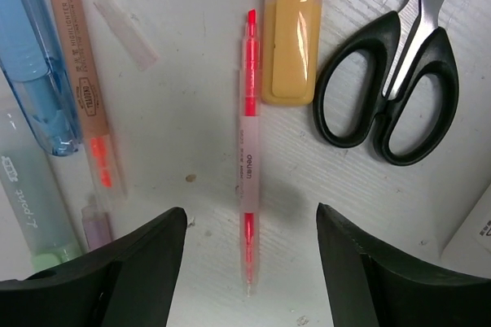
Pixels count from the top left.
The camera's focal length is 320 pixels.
Operator: Relative to the hand, does the black-handled scissors @ (391, 88) fall on the left or right?
Robot: right
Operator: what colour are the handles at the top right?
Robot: black
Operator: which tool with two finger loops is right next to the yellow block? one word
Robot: scissors
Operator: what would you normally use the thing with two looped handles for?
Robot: cutting things like paper
Operator: How far in the gripper's pointing direction does the spot @ (287, 48) lie beyond the fingertips? Report lengths in inches.
Robot: roughly 1.6 inches
